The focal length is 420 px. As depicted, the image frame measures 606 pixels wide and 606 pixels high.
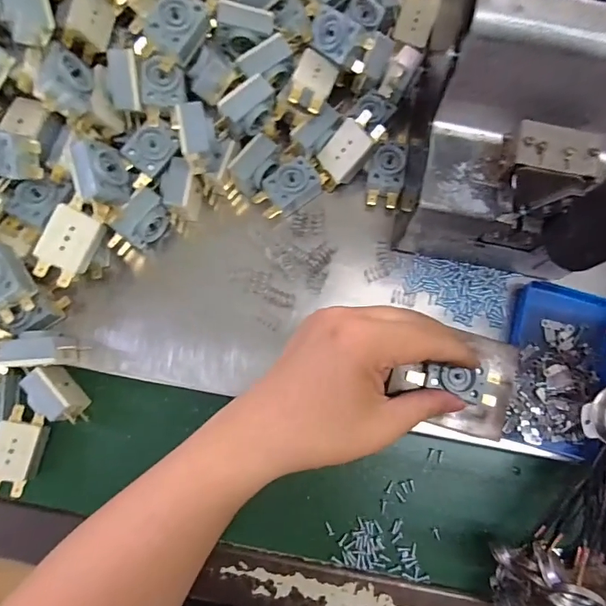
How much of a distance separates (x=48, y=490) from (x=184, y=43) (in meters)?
0.318

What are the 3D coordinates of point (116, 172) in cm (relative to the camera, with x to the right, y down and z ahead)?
(-12.2, -8.5, 29.3)

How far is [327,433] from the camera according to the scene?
0.722 feet

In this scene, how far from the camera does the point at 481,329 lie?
0.299 meters

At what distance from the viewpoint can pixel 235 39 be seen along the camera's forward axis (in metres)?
0.302

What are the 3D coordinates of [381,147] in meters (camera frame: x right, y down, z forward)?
(0.059, -0.114, 0.315)

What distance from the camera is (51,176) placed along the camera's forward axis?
0.953 ft

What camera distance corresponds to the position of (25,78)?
287 millimetres

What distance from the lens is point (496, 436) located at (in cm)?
26.0

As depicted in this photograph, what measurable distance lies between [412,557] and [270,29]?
0.384 metres

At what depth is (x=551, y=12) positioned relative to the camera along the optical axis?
0.187 meters

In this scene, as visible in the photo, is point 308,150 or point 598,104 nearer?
point 598,104

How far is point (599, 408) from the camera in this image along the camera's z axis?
0.174 meters

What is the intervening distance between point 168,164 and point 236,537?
27.1 centimetres

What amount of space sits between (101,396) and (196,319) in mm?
93

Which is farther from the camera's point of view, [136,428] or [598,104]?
[136,428]

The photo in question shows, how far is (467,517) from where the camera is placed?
29.4 cm

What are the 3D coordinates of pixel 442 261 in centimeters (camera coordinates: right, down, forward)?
(10.4, -3.0, 31.0)

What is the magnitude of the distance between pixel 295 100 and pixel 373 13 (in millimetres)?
98

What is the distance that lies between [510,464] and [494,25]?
10.91 inches

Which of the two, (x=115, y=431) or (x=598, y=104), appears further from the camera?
(x=115, y=431)
